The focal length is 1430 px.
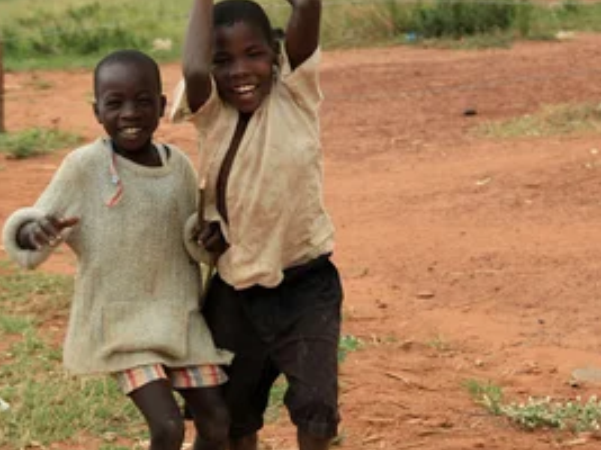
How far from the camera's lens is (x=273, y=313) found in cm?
317

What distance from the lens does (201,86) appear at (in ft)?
10.1

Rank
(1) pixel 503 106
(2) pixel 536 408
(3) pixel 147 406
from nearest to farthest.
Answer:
(3) pixel 147 406
(2) pixel 536 408
(1) pixel 503 106

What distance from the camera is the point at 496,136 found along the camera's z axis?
27.2 feet

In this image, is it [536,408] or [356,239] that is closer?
[536,408]

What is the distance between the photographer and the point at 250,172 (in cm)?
311

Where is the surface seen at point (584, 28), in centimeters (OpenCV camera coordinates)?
(252, -175, 1280)

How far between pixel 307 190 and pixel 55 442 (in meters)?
1.34

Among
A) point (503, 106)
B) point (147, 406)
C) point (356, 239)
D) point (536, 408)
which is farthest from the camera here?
point (503, 106)

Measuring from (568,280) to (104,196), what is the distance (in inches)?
106

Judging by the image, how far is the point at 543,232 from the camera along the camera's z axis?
6.12m

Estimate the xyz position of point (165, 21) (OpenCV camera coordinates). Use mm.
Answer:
(-1462, -2208, 15365)

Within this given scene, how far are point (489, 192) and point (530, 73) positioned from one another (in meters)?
3.61

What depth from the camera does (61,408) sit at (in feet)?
14.0

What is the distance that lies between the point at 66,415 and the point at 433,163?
397cm

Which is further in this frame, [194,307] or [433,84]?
[433,84]

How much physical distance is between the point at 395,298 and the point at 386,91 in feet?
16.6

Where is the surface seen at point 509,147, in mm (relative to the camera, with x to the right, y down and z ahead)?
(1150, -429, 7937)

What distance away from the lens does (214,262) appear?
322 cm

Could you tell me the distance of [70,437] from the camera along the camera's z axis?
4.09 metres

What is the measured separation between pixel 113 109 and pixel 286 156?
1.29 feet

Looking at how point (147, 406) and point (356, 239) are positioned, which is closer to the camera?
point (147, 406)

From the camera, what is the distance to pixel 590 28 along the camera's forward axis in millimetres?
12813
